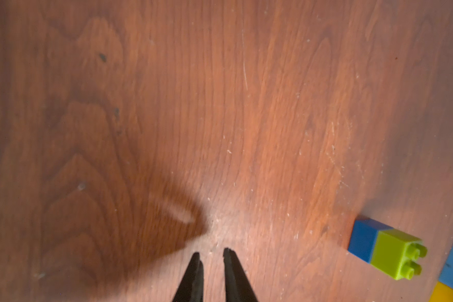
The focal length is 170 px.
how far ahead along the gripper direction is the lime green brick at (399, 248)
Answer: Around 3.4 cm
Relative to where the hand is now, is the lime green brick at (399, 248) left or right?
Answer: Right
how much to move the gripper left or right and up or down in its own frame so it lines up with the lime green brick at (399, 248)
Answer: Right: 15.4 cm, then down: 4.2 cm
